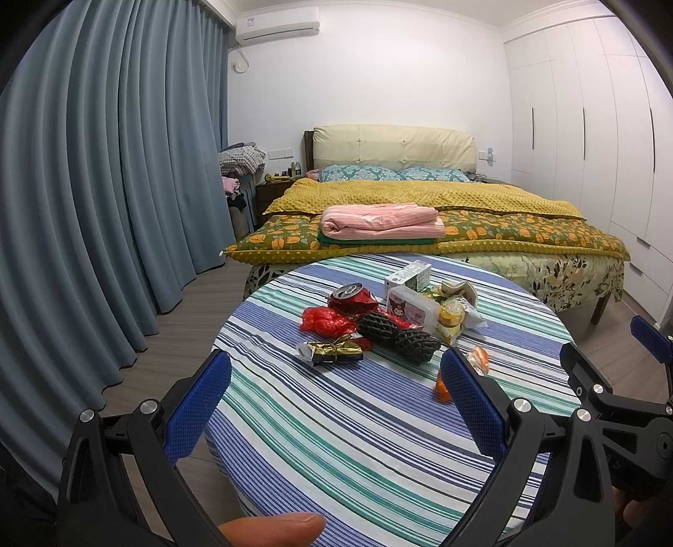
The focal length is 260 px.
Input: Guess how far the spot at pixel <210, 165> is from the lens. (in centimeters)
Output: 160.1
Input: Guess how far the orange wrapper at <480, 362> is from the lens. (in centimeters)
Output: 30.0
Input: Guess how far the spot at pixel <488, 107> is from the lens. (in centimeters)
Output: 201.4
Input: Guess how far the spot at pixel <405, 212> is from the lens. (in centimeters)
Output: 67.6
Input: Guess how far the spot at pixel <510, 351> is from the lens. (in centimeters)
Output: 34.6
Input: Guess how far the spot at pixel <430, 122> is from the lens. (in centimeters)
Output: 217.6
